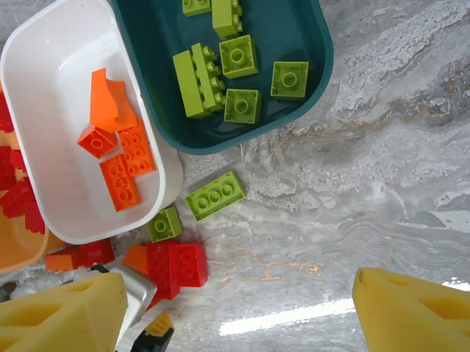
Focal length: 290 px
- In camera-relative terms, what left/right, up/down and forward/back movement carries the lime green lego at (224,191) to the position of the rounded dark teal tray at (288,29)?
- Right by 0.064 meters; up by 0.159 meters; back by 0.029 meters
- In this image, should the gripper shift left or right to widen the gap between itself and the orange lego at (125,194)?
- Right
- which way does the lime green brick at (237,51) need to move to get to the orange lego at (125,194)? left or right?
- Left
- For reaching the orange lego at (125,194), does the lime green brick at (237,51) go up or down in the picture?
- Down
